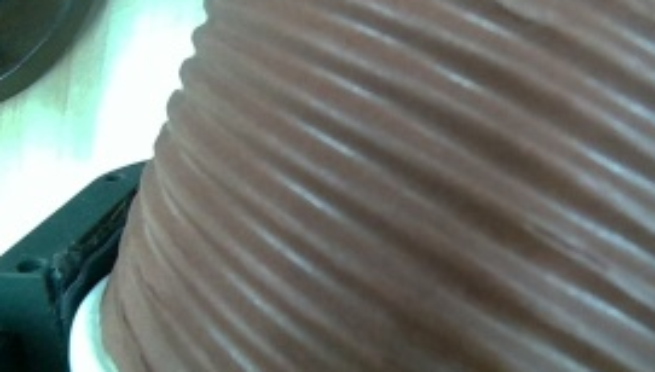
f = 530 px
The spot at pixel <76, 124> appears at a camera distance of 16.2 centimetres.
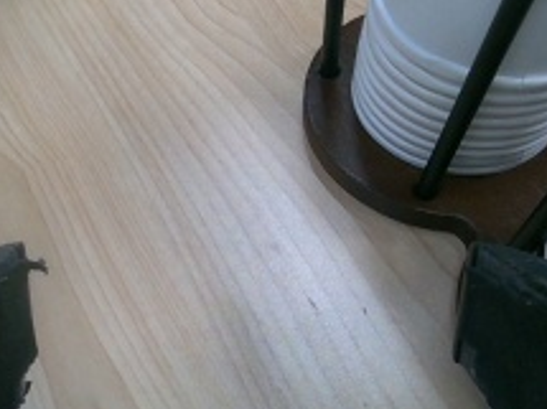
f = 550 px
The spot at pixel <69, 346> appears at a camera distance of 17.7 centimetres.
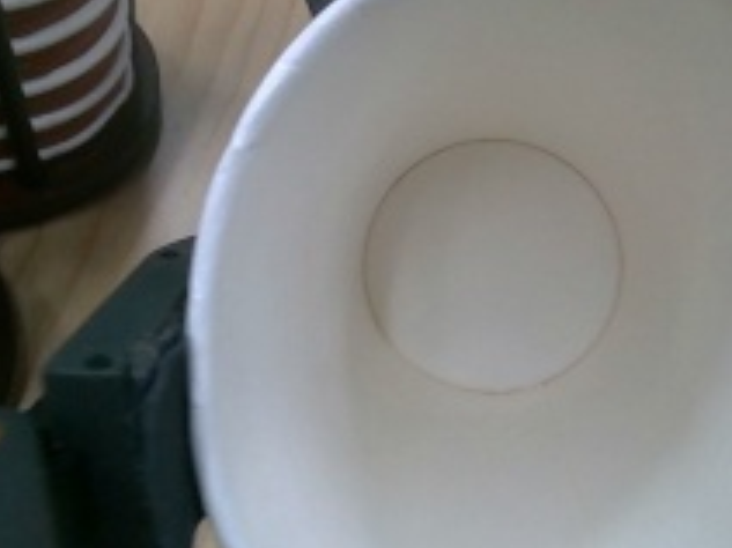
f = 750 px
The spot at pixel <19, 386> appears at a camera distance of 20.4 centimetres.
